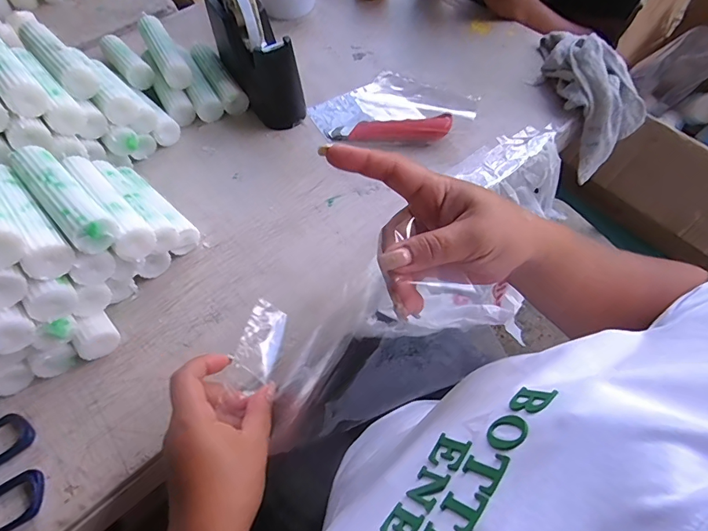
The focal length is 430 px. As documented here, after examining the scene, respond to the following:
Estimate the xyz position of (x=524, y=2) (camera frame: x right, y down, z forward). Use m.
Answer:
(0.260, -0.401, 0.648)

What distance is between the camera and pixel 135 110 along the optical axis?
46.8 centimetres

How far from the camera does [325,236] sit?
1.464ft

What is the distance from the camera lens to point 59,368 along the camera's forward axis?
14.53 inches

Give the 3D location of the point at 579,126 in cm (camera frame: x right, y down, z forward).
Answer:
(29.0, -17.9, 54.9)

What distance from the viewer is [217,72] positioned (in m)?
0.560

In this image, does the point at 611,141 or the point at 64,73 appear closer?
the point at 64,73

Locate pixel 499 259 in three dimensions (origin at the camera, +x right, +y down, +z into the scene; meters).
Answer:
(0.089, -0.003, 0.261)

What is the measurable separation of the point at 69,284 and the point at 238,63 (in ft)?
1.134

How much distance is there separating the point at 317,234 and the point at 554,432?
1.023 ft

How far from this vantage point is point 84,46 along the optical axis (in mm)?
661

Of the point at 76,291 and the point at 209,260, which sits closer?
the point at 76,291

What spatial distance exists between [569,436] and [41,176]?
0.418m

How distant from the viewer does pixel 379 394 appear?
0.274 metres

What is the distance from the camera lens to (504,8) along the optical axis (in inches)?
25.42

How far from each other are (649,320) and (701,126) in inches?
26.78

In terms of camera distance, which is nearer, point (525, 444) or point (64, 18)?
point (525, 444)

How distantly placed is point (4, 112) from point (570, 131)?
0.619 metres

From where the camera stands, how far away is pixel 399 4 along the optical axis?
68.7 centimetres

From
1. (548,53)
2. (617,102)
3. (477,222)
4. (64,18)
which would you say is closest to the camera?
(477,222)

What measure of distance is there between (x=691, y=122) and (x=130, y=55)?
933 mm

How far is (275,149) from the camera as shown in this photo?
525 millimetres

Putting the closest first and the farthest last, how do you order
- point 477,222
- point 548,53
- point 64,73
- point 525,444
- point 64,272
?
point 525,444
point 477,222
point 64,272
point 64,73
point 548,53
